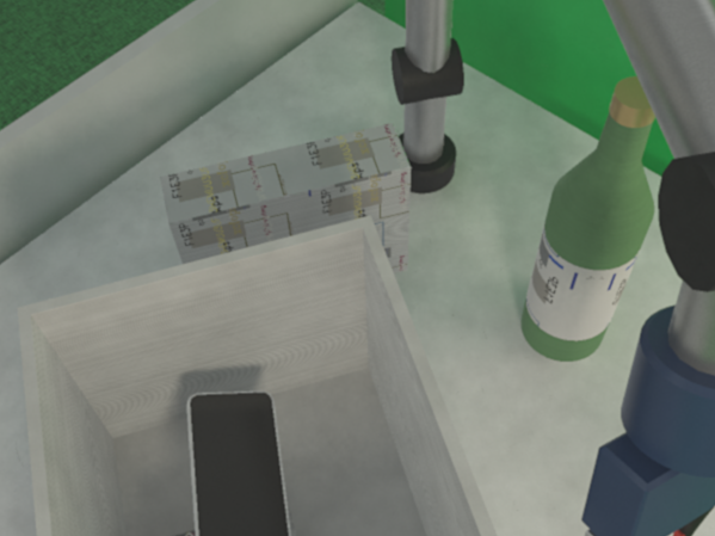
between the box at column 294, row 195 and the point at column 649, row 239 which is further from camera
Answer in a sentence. The point at column 649, row 239 is further away.
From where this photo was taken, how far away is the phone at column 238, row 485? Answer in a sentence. That's 64.6 cm.
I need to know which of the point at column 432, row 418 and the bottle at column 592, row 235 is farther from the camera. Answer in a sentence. That would be the bottle at column 592, row 235.
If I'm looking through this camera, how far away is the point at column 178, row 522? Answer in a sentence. The point at column 178, row 522 sits about 72.4 cm away.
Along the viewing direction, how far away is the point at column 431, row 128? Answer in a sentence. The depth is 85.6 cm.
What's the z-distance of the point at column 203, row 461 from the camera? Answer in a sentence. Its depth is about 65.0 cm.
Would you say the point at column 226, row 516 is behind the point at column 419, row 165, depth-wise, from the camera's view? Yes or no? no
